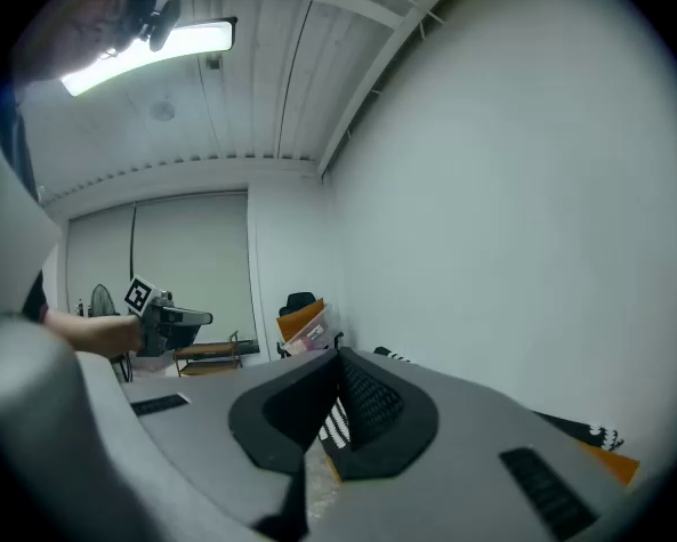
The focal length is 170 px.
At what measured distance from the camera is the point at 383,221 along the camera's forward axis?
130.9 centimetres

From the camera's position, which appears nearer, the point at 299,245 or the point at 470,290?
the point at 470,290

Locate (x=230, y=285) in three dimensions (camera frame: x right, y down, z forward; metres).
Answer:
(-1.358, 0.191, 1.971)

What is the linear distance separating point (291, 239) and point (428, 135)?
181.9 cm

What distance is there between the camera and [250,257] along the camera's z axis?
1976 millimetres

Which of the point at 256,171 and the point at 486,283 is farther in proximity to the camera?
the point at 256,171

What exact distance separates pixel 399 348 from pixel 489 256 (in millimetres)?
921

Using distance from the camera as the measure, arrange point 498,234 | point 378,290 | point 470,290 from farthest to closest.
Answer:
point 378,290 → point 470,290 → point 498,234

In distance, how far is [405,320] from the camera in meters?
1.149

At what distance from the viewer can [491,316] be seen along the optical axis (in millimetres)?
603

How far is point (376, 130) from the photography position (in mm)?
1230

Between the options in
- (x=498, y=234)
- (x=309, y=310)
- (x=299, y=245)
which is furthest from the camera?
(x=299, y=245)

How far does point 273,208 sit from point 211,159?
117.0 cm

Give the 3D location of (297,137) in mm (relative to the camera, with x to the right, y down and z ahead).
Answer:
(-516, -1638, 1775)

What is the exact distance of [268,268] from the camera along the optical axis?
203.3 cm

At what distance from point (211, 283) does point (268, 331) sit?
3.092ft

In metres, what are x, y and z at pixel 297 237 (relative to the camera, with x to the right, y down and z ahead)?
(-0.531, -0.426, 2.175)

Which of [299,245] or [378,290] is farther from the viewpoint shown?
[299,245]

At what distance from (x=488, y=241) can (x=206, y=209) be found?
2.892 meters

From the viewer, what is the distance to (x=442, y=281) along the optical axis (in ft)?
2.806

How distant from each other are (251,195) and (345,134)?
4.619 ft

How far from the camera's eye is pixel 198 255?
6.160ft

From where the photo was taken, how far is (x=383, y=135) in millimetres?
1159
